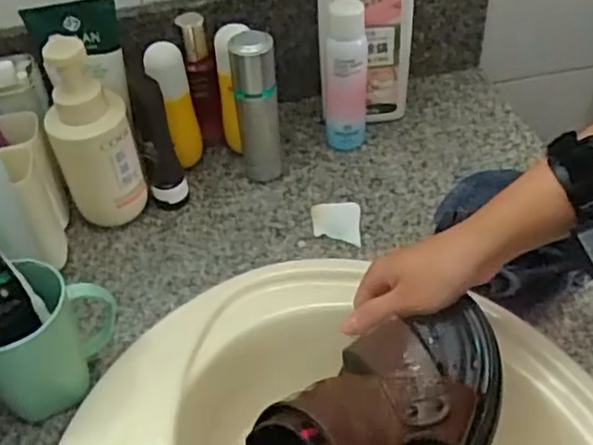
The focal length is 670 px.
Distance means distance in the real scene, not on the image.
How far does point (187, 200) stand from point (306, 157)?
0.469ft

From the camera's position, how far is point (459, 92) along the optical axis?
2.662ft

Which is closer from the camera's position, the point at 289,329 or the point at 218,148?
the point at 289,329

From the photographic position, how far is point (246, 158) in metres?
0.745

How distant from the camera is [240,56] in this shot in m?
0.613

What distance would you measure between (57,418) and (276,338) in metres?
0.194

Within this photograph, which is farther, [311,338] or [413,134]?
[413,134]

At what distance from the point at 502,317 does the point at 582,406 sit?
9.2 centimetres

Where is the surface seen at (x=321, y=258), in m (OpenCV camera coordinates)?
(0.023, 0.034, 0.652)

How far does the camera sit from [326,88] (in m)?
0.699

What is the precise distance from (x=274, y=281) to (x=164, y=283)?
108 mm

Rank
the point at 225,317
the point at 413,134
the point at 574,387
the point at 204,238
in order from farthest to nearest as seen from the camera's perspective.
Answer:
the point at 413,134, the point at 204,238, the point at 225,317, the point at 574,387

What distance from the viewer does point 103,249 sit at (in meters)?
0.670

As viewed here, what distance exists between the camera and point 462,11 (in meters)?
0.793

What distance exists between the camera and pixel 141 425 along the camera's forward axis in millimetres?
530

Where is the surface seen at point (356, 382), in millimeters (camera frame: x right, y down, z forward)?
(40, 105, 453)

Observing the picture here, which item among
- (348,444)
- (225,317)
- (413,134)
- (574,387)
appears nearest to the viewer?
(348,444)

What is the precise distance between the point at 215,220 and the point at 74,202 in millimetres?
147

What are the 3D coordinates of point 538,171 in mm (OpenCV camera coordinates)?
(169, -36, 475)

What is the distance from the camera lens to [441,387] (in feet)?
1.480

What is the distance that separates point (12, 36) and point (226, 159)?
0.849ft

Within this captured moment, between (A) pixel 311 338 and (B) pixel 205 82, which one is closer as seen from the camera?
(A) pixel 311 338

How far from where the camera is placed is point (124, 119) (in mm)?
615
